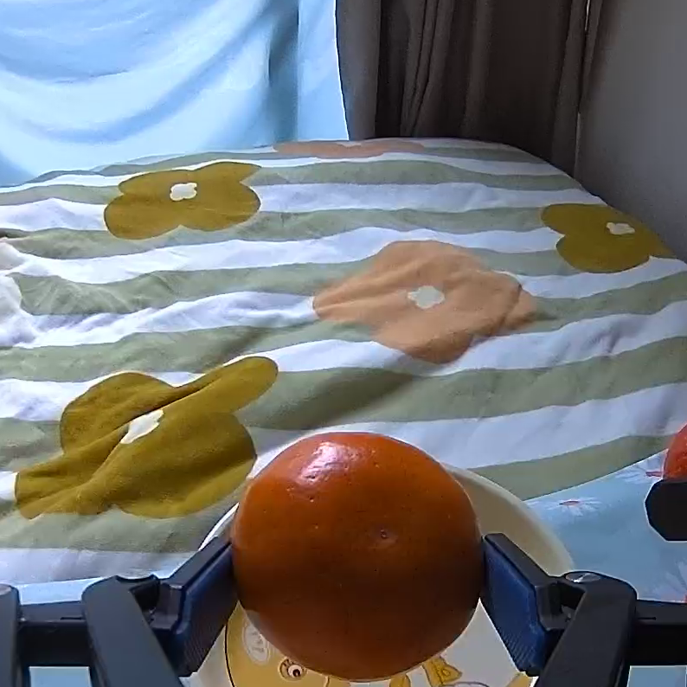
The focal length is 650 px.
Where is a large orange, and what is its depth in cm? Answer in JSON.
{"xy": [353, 539], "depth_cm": 12.5}
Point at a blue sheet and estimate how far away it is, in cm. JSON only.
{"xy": [151, 24], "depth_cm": 120.0}
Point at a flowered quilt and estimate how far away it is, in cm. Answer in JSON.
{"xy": [41, 379], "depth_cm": 72.5}
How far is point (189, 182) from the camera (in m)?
1.05
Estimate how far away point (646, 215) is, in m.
1.21
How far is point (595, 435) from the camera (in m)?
0.67
